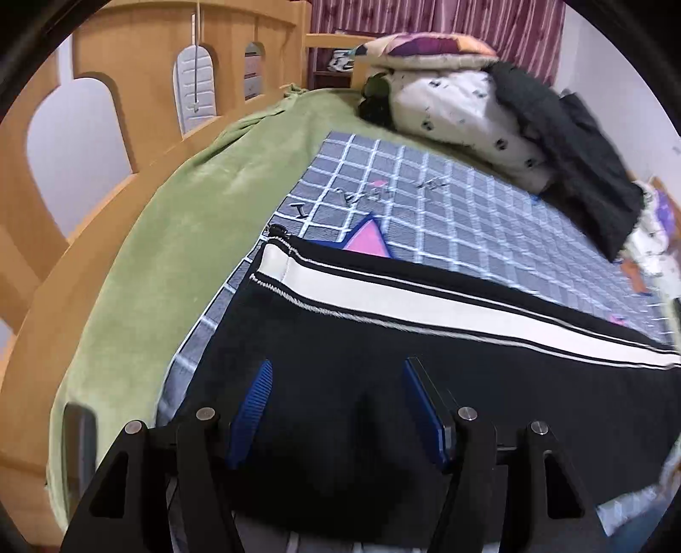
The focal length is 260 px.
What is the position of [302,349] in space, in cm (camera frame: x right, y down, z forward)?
(-2.3, 3.7, 17.9)

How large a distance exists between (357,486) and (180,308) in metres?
0.189

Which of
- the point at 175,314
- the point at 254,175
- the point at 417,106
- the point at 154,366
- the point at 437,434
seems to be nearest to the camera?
the point at 437,434

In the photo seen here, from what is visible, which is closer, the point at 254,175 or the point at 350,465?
the point at 350,465

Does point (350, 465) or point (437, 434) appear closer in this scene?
point (437, 434)

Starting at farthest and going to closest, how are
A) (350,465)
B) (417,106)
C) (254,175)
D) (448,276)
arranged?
1. (417,106)
2. (254,175)
3. (448,276)
4. (350,465)

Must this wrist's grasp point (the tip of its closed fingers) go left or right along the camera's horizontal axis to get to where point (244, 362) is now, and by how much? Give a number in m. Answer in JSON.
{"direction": "left", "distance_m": 0.062}

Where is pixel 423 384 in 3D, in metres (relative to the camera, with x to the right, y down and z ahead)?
(0.034, 0.035, 0.093)

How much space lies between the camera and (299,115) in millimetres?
534

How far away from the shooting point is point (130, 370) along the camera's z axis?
0.487 ft

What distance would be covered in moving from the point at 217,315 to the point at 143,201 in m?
0.221

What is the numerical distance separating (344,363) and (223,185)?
0.967 feet

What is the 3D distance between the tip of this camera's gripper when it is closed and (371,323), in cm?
7.3

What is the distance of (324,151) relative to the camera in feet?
1.208

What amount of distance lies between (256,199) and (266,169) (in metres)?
0.078

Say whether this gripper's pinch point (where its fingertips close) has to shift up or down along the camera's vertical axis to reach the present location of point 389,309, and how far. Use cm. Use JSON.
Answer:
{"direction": "up", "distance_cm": 2.3}

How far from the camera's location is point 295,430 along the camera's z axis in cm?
14.4

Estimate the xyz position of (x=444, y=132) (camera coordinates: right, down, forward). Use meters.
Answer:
(0.231, -0.348, 0.448)

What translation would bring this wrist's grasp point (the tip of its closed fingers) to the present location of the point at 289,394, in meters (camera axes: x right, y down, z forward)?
(-0.030, 0.029, 0.028)

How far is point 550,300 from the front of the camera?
0.250 metres

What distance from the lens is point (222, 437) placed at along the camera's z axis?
64 mm

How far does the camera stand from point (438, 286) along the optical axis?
0.727ft

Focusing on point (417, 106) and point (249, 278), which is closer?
point (249, 278)

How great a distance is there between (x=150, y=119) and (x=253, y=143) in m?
0.201

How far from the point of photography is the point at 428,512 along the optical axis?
10.8 cm

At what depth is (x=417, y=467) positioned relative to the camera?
13.0cm

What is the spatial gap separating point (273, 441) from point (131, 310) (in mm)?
168
